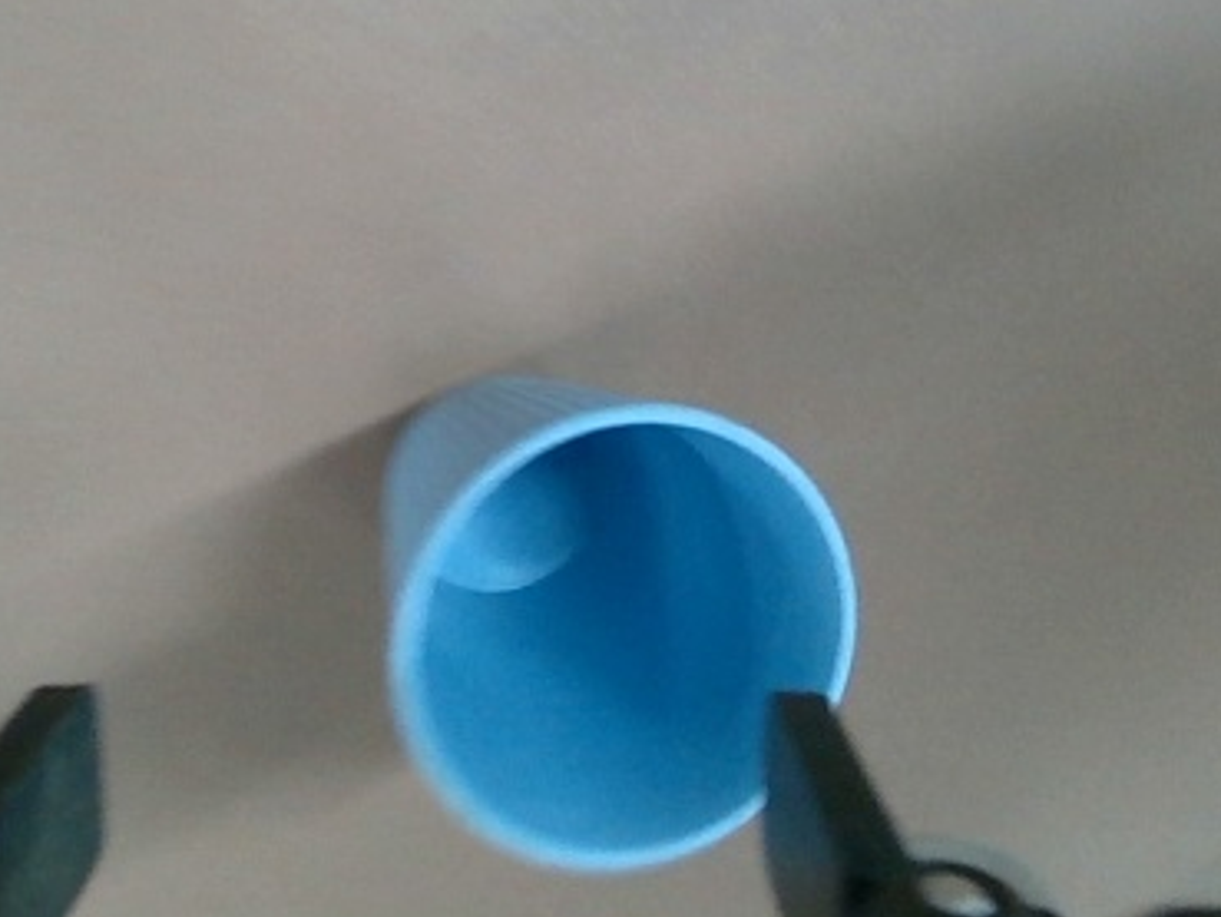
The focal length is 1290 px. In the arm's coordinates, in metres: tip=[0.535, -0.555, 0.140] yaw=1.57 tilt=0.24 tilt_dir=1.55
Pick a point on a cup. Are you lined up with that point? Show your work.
Cup: at (620, 571)
Going straight down, the gripper lands at: (390, 678)
Gap right in the image ≈ 0.065 m
Gap up in the image ≈ -0.014 m (as if seen from straight overhead; perspective puts the point's pixel above the landing spot)
Image right, in the arm's axes = (cos(yaw), sin(yaw)) = (cos(1.57), sin(1.57)) = (0.001, 1.000)
Image up, in the arm's axes = (-sin(yaw), cos(yaw)) = (-1.000, 0.001)
Move = gap right * image right + gap up * image up = 0.065 * (0.001, 1.000) + (-0.014) * (-1.000, 0.001) = (0.014, 0.065) m
Target = tip + move = (0.535, -0.555) + (0.014, 0.065) = (0.549, -0.490) m
Length of the move = sqrt(0.014^2 + 0.065^2) = 0.066 m
Lined up (within 0.02 m)? 0.066 >= 0.02, so no
